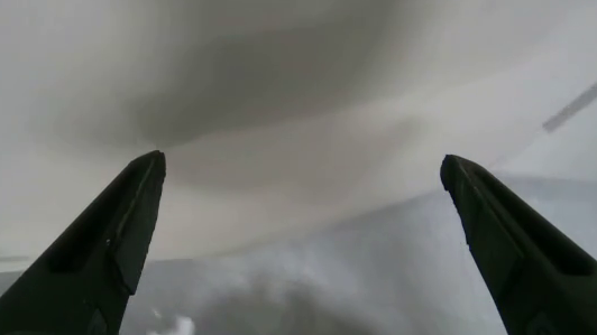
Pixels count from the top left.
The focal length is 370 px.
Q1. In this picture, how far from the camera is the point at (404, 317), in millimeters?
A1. 636

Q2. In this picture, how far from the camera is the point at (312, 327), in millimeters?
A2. 670

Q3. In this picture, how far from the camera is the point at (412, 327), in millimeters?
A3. 629

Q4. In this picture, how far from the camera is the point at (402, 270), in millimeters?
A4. 650

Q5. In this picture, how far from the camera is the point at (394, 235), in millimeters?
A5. 663

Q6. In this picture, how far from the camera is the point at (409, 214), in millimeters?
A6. 662

